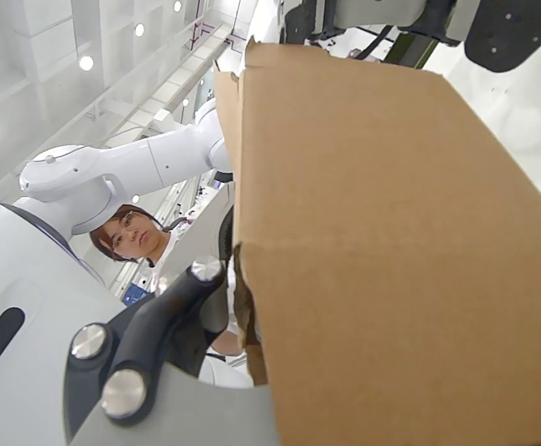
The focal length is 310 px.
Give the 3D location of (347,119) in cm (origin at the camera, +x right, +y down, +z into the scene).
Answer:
(2.7, -3.6, 10.2)

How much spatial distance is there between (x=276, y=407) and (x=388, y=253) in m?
0.040

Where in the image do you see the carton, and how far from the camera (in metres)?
(400, 253), 0.074 metres

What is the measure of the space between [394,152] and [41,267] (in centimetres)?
39.7

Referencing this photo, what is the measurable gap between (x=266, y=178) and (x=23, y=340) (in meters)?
0.361

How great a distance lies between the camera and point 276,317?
0.215 ft

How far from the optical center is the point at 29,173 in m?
0.435

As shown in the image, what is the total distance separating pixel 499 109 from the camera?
288 millimetres

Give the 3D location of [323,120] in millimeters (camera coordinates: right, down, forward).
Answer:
(18, -35, 101)

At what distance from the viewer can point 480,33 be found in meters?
0.157

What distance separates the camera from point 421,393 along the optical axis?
64 mm

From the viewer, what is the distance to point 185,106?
595.6 cm

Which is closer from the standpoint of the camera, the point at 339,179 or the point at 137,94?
the point at 339,179

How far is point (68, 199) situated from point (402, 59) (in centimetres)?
107.0

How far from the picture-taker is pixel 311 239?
7.3 centimetres

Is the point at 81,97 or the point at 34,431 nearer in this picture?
the point at 34,431

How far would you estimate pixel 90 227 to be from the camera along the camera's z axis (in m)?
0.505

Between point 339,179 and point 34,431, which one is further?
point 34,431
